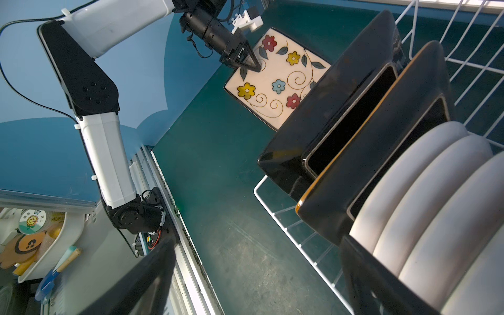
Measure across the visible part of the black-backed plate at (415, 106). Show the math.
Physical size ≈ 19.0 cm
Opposite edges: (317, 231), (446, 71)
Size in the image = √((446 − 317)² + (231 − 71)²) = 206 px
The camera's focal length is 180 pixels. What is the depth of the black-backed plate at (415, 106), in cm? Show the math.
Distance = focal length × physical size ÷ size in the image = 180 × 19.0 ÷ 206 = 16.6 cm
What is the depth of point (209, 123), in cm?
58.0
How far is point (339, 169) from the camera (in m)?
0.158
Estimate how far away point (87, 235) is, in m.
0.650
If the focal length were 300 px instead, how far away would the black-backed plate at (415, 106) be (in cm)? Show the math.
Distance = focal length × physical size ÷ size in the image = 300 × 19.0 ÷ 206 = 27.7 cm
